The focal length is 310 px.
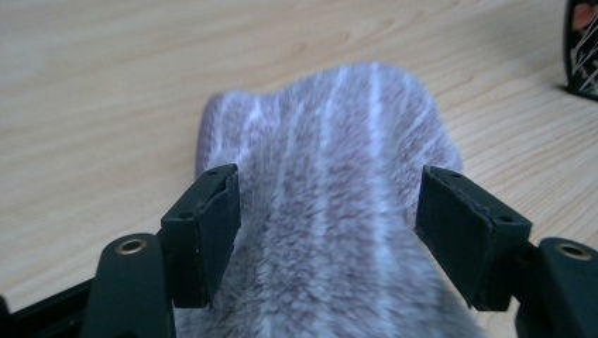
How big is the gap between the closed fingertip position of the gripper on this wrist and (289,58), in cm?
15.3

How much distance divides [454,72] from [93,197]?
25.1cm

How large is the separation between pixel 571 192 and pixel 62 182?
0.275m

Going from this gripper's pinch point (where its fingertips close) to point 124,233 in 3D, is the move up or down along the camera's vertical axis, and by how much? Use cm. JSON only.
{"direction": "down", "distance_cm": 2.3}

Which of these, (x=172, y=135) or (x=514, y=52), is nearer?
(x=172, y=135)

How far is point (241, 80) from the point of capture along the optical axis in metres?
0.216

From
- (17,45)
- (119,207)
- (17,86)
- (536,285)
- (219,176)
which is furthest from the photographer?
(17,45)

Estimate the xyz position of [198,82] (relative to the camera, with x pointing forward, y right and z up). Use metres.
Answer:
(0.214, -0.071, 0.061)

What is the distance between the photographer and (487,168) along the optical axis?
0.575 ft

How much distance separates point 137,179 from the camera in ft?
0.537

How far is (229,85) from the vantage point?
213mm

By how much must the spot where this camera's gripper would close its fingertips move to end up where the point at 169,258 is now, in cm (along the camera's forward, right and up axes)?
(-4.6, -3.8, -1.2)

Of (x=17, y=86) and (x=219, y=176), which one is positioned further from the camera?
(x=17, y=86)

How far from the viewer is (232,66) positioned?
0.226 metres

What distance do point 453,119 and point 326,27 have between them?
0.136 m

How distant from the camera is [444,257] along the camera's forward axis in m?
0.082

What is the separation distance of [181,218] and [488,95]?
0.228 metres

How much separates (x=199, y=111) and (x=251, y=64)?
6.0cm

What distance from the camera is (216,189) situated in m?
0.081

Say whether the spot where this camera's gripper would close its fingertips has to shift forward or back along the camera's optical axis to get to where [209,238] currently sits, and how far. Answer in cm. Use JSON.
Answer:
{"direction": "back", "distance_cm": 4.0}

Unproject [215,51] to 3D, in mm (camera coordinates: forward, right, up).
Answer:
(238, -66, 92)

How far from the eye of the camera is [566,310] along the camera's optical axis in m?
0.048

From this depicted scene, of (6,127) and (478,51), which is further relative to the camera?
(478,51)

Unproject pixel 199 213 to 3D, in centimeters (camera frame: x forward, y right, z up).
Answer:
(6.9, -2.3, -1.0)

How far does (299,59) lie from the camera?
0.768 feet

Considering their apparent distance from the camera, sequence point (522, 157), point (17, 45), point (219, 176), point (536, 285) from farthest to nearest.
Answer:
point (17, 45), point (522, 157), point (219, 176), point (536, 285)

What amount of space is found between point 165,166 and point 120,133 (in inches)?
1.65
